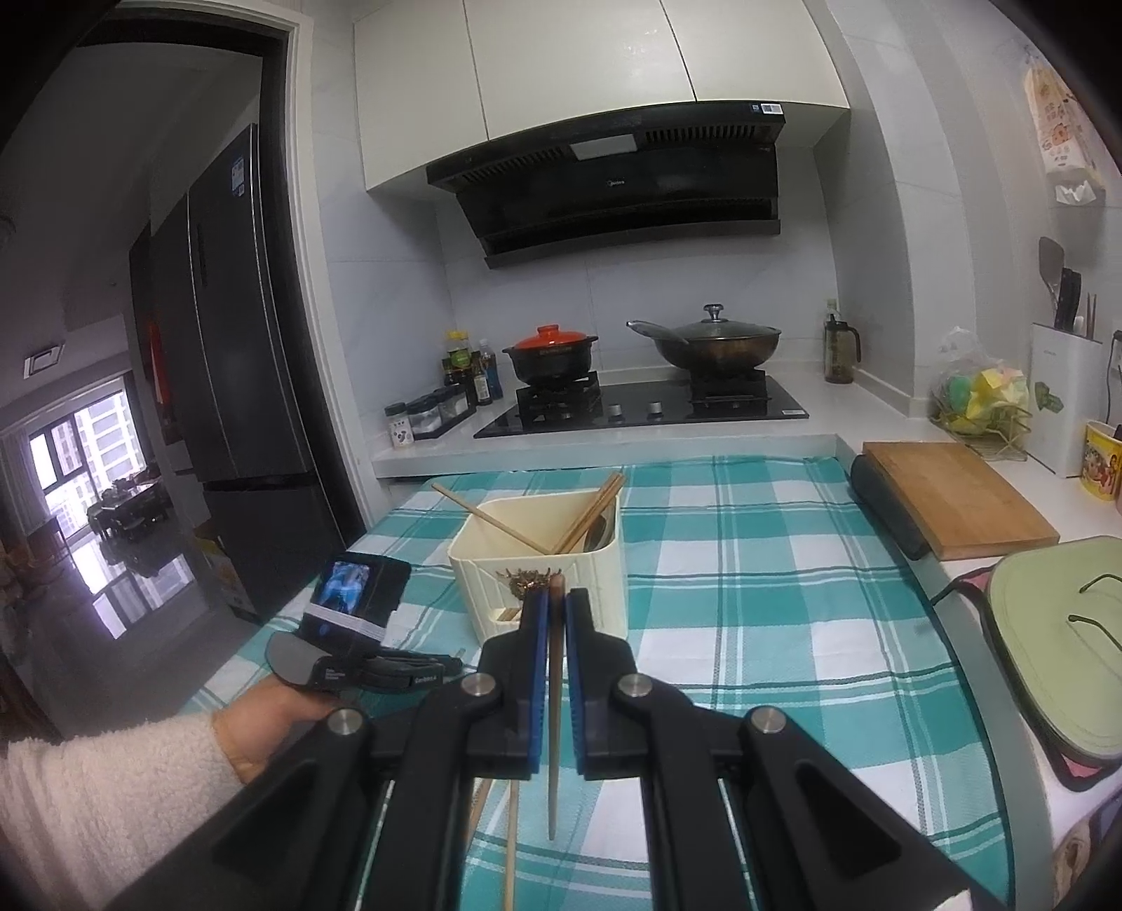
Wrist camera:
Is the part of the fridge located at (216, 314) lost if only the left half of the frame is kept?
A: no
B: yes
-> A: no
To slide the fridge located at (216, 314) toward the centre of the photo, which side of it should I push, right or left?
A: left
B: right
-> A: left
